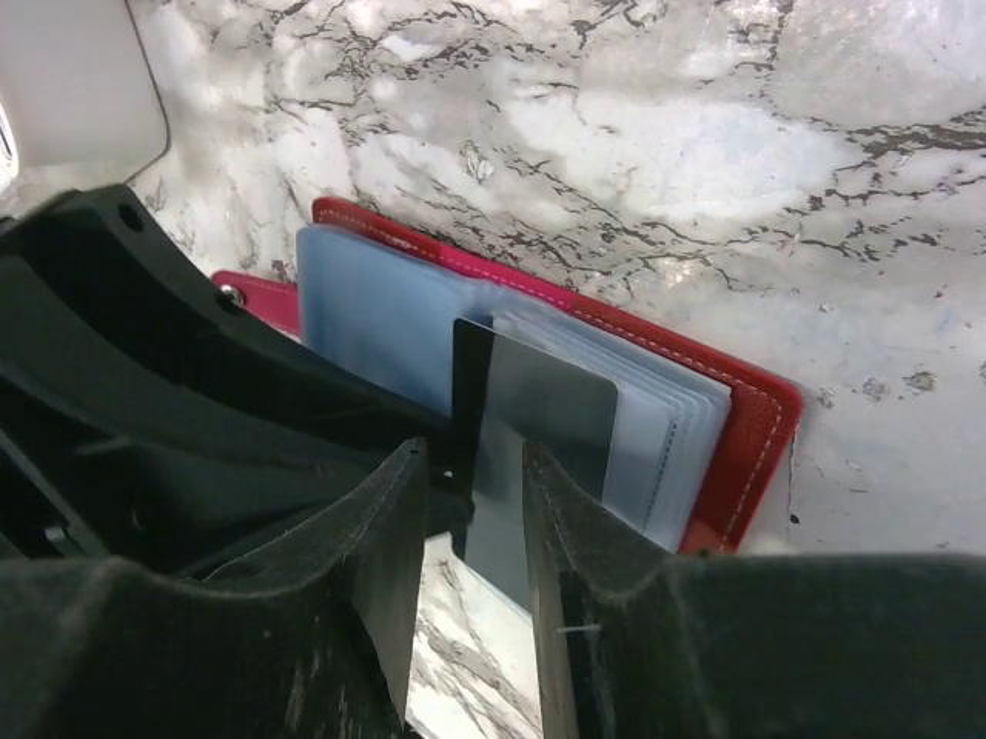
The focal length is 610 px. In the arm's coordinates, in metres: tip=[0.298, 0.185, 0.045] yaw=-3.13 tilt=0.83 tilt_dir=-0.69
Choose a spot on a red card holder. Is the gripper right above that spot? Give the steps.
Red card holder: pixel (764, 411)
Going straight down, the gripper lands at: (515, 429)
Offset right in the picture: about 0.058 m
Offset up in the picture: about 0.017 m
Picture right, in the arm's axes = (cos(yaw), sin(yaw)) = (cos(-3.13), sin(-3.13)) = (-1.000, -0.012)
Picture up, in the arm's axes = (-sin(yaw), cos(yaw)) = (0.012, -1.000)
Move = offset right * picture right + offset up * picture up = 0.058 * (-1.000, -0.012) + 0.017 * (0.012, -1.000) = (-0.058, -0.018) m
Goal = tip + move = (0.298, 0.185) + (-0.058, -0.018) = (0.240, 0.167) m
Distance to move = sqrt((-0.058)^2 + (-0.018)^2) = 0.061 m
Lined up (within 0.02 m)? 0.061 >= 0.02, so no
